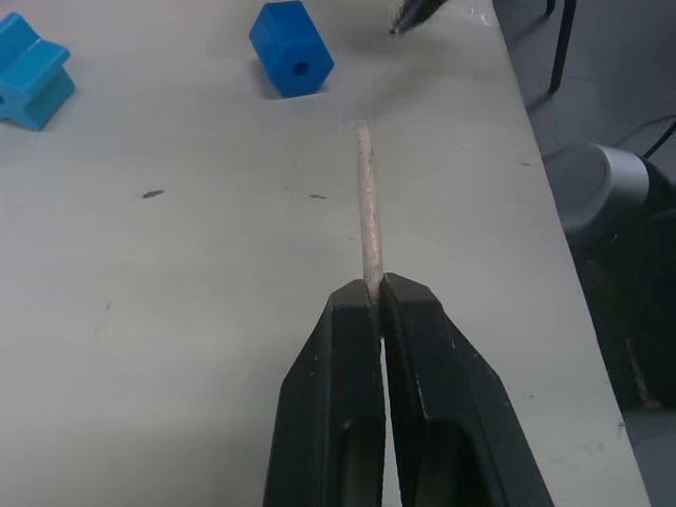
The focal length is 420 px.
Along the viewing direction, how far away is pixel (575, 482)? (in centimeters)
~12.0 cm

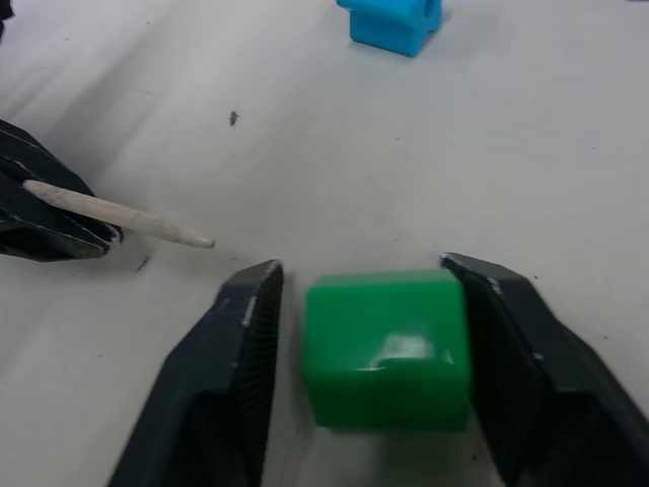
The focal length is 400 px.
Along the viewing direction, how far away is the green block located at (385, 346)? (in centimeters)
~7.3 cm

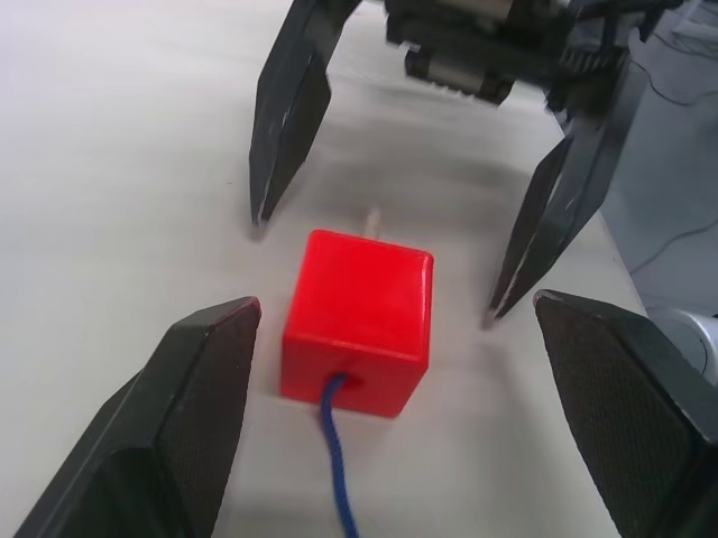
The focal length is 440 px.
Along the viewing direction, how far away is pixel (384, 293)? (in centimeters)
~9.5 cm

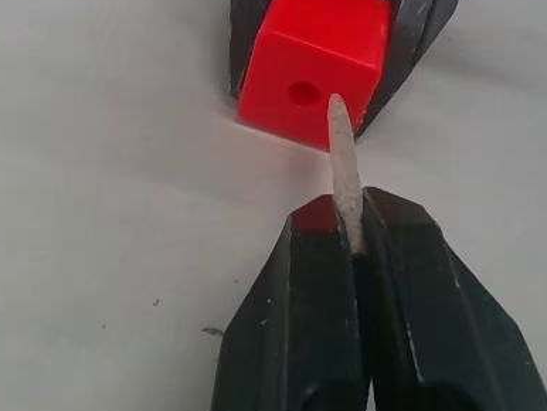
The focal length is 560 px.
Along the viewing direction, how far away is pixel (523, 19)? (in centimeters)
~20.1 cm

